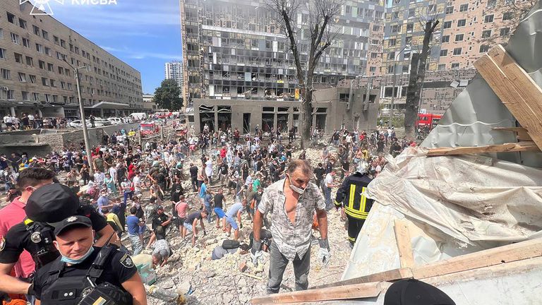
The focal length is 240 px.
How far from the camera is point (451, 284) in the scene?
173 centimetres

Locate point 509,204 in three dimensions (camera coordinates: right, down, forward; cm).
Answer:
(233, 51, 234)

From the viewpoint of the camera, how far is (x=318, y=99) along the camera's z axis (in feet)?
109

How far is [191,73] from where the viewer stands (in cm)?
4534

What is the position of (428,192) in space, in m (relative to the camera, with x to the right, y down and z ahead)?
(1.92, 0.49, 2.94)

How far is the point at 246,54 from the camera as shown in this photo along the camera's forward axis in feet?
133

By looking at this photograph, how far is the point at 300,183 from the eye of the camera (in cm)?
292

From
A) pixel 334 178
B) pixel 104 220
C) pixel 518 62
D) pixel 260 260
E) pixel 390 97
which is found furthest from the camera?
pixel 390 97

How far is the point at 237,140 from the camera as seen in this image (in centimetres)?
2136

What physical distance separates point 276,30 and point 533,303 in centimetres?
4722

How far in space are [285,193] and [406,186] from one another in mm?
1559

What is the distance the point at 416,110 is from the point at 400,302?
1796 centimetres

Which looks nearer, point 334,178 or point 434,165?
point 434,165

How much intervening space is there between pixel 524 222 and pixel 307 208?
2.07 meters

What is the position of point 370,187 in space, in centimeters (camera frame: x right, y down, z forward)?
(145, 51, 348)

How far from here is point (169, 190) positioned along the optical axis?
1238cm

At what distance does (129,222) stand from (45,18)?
49662 millimetres

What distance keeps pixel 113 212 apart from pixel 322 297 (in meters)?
7.29

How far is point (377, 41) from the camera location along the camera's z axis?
57.0m

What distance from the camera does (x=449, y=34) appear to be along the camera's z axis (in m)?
45.7

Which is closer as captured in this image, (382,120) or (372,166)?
(372,166)

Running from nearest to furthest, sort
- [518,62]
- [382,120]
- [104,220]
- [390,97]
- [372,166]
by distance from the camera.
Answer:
[518,62]
[104,220]
[372,166]
[382,120]
[390,97]

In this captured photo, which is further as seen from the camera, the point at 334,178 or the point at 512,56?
the point at 334,178
